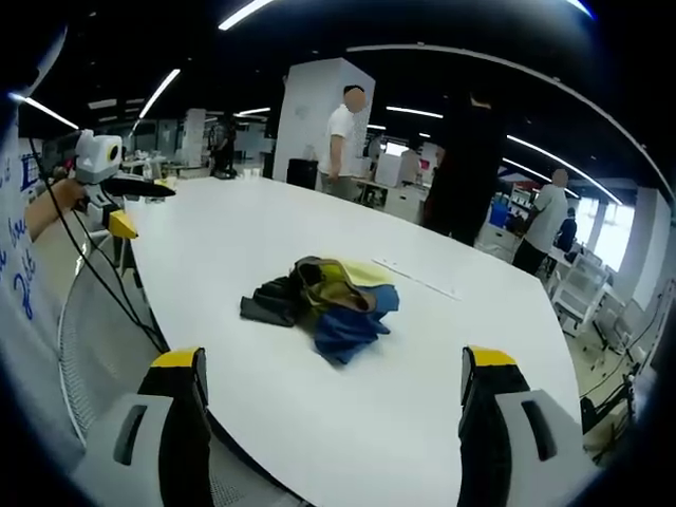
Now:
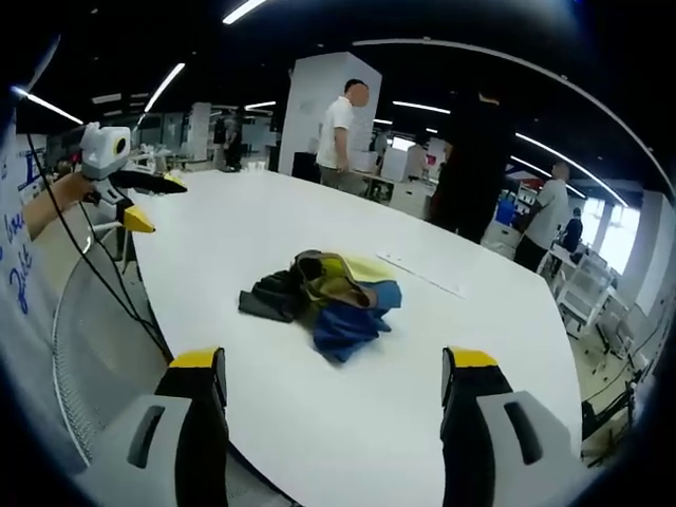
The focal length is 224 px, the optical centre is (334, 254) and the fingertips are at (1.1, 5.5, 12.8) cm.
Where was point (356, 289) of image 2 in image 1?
[355, 294]
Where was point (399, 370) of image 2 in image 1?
[399, 371]
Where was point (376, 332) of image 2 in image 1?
[375, 334]
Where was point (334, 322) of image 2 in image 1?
[335, 326]
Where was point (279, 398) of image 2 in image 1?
[282, 400]
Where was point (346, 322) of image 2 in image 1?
[347, 326]
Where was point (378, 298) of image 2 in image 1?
[377, 302]
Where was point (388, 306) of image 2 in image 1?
[386, 310]
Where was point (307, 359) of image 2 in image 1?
[309, 362]
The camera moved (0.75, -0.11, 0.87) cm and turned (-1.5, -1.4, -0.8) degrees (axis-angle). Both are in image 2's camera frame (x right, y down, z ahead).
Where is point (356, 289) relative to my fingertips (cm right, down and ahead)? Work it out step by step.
In image 1: (355, 294)
Lens distortion: small
Corrected for the turn = (355, 294) rotated by (1.5, 1.4, 0.8) degrees = (360, 288)
Parallax in x = 360 − 356 = 4 px, too small to triangulate
Estimated depth ≈ 35.3 cm
Right of the camera ≈ 3.5 cm
Down from the camera ≈ 5.7 cm
Offset = (right, down, depth) − fingertips = (3.5, 5.7, 35.3) − (1.1, 5.5, 12.8) = (2.4, 0.2, 22.5) cm
Would closing now pinch that exact spot? no
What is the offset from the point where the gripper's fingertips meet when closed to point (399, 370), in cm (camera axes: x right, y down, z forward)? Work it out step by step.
In image 1: (399, 371)
Lens distortion: too large to triangulate
Estimated depth ≈ 31.1 cm
Right of the camera ≈ 10.4 cm
Down from the camera ≈ 18.5 cm
Offset = (right, down, depth) − fingertips = (10.4, 18.5, 31.1) − (1.1, 5.5, 12.8) = (9.3, 13.0, 18.3) cm
Would closing now pinch that exact spot? no
